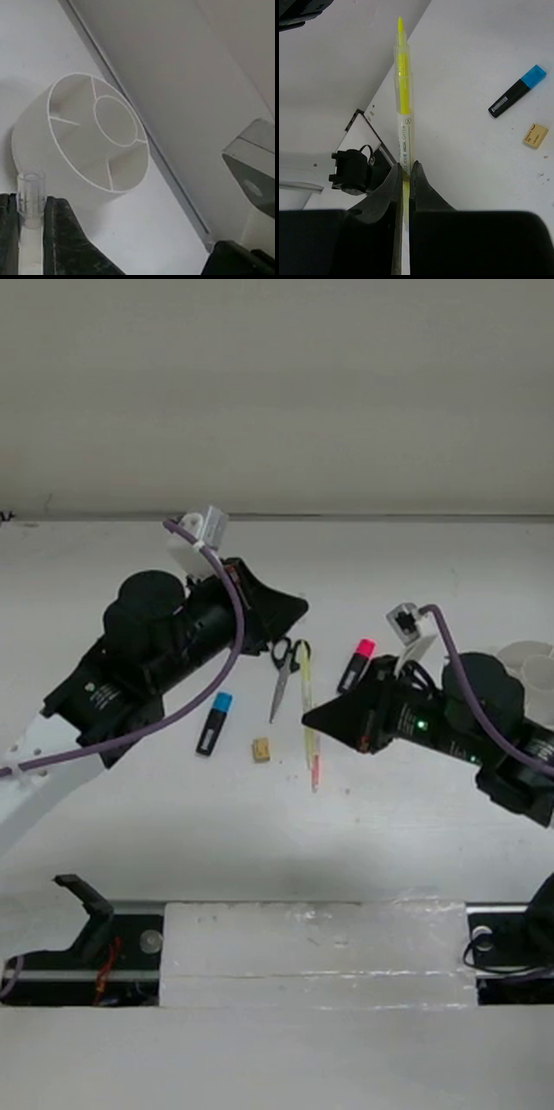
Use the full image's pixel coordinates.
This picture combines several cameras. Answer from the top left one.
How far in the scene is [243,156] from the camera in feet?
0.709

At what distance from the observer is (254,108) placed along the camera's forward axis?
0.774m

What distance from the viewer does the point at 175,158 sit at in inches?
33.37

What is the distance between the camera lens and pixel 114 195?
21.43 inches

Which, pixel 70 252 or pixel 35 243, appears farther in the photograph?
pixel 35 243

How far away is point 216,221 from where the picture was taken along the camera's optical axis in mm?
836

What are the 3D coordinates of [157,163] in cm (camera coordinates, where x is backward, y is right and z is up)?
(-80.6, 2.9, -4.2)

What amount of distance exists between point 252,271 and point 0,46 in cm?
51.9

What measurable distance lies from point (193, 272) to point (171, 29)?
0.367 metres

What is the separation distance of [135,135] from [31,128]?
0.377 feet

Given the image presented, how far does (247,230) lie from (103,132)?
0.314 meters

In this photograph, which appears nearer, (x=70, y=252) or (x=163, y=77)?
(x=70, y=252)

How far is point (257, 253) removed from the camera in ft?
0.778

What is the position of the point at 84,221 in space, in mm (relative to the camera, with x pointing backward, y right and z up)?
(-622, -65, -103)

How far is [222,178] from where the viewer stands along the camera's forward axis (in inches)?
32.26

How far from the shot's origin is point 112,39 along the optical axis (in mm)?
856
